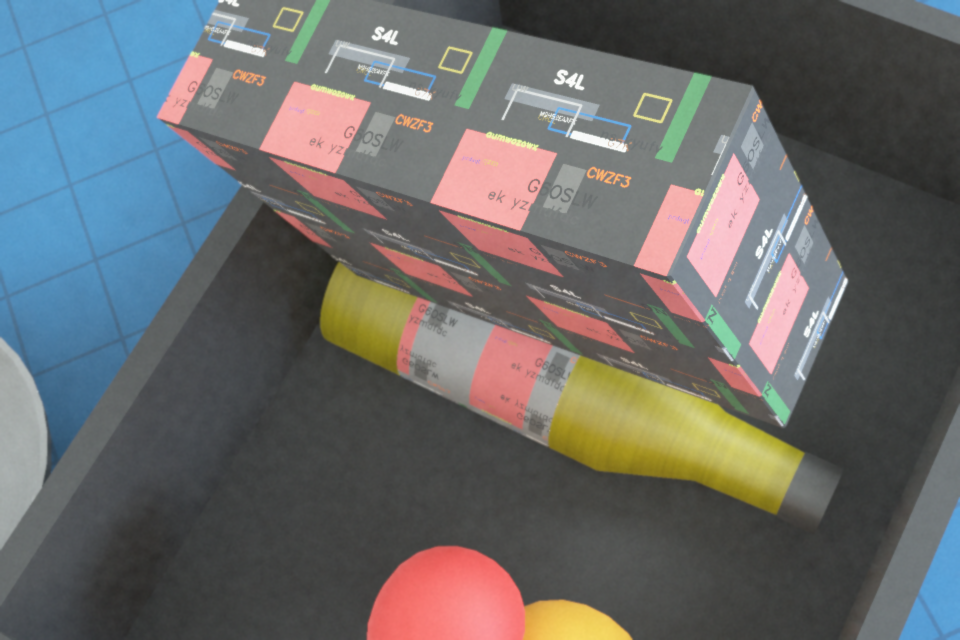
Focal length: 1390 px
Q1. So is the bottle at pixel column 574, row 401 further from the camera than 30cm, would you say?
A) Yes
B) No
A1. A

Q2. Let me check the distance from the bottle at pixel column 574, row 401 to pixel column 94, row 314.
A) 25.5cm
B) 45.7cm
C) 82.0cm
D) 14.2cm
A2. A

Q3. distance pixel column 333, row 12 and the box at pixel column 527, row 187
A) 10.7cm
B) 49.9cm
C) 23.1cm
A3. A

